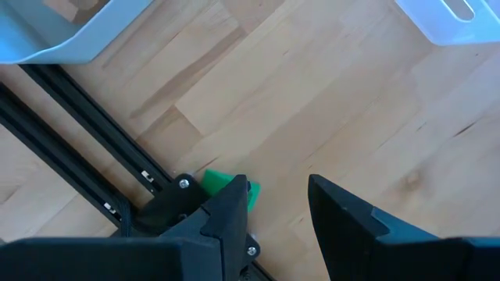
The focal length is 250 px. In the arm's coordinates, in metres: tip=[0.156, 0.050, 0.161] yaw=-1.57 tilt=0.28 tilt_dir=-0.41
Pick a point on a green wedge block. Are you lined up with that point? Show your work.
Green wedge block: pixel (216, 180)
Going straight down, the gripper lands at: (244, 147)
Offset right in the picture ≈ -0.032 m
Offset up in the picture ≈ -0.036 m
Picture right, in the arm's axes = (cos(yaw), sin(yaw)) = (cos(-1.57), sin(-1.57)) = (0.001, -1.000)
Picture up, in the arm's axes = (-sin(yaw), cos(yaw)) = (1.000, 0.001)
Move = offset right · picture right + offset up · picture up = -0.032 · (0.001, -1.000) + (-0.036) · (1.000, 0.001) = (-0.036, 0.032) m
New position = tip + move = (0.156, 0.050) + (-0.036, 0.032) = (0.120, 0.082) m
Distance to move = √((-0.036)² + 0.032²) = 0.048 m
Lined up (within 0.02 m)? 0.048 ≥ 0.02, so no
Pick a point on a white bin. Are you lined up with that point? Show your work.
White bin: pixel (42, 39)
Going straight down, the gripper lands at: (244, 147)
Offset right in the picture ≈ -0.196 m
Offset up in the picture ≈ 0.108 m
Picture right, in the arm's axes = (cos(yaw), sin(yaw)) = (cos(-1.57), sin(-1.57)) = (0.001, -1.000)
Picture up, in the arm's axes = (-sin(yaw), cos(yaw)) = (1.000, 0.001)
Move = offset right · picture right + offset up · picture up = -0.196 · (0.001, -1.000) + 0.108 · (1.000, 0.001) = (0.108, 0.196) m
New position = tip + move = (0.156, 0.050) + (0.108, 0.196) = (0.264, 0.246) m
Distance to move = √(0.108² + 0.196²) = 0.224 m
Lined up (within 0.02 m)? 0.224 ≥ 0.02, so no
